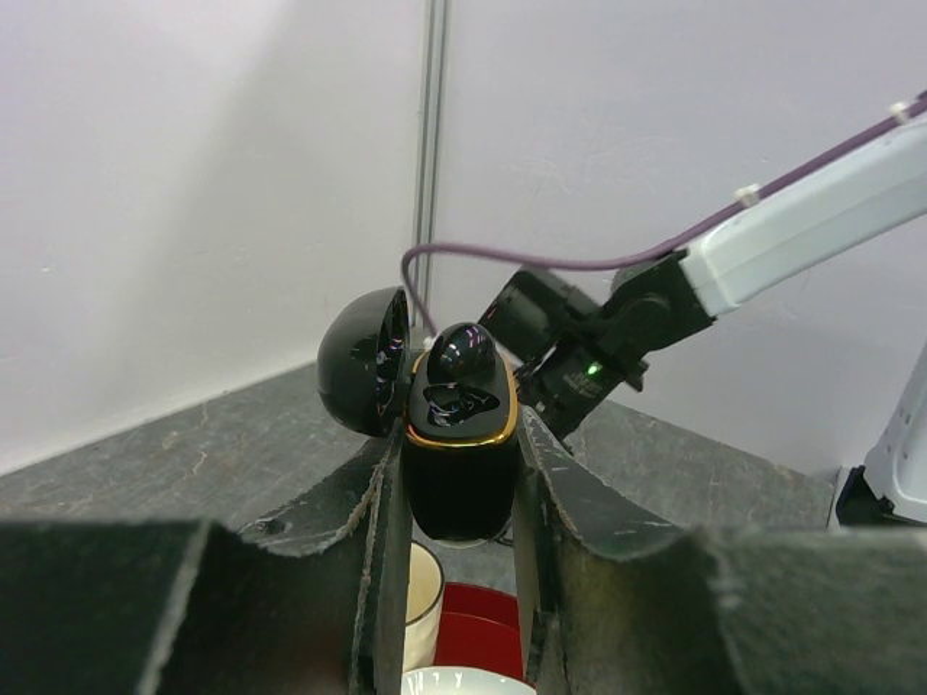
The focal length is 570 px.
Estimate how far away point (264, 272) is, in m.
0.80
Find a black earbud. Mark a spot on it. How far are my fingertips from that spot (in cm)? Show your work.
Where the fingertips would meet: pixel (465, 421), depth: about 14.9 cm
Black earbud: pixel (461, 351), depth: about 12.5 cm
Ahead = object depth - fingertip depth = 12.5 - 14.9 = -2.4 cm
Right of the fingertips: about -0.1 cm
Down from the fingertips: about -1.8 cm
Straight-line distance = sqrt(ahead^2 + right^2 + down^2) = sqrt((-2.4)^2 + (-0.1)^2 + (-1.8)^2) = 3.0 cm
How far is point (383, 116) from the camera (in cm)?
88.8
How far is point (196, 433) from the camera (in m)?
0.68
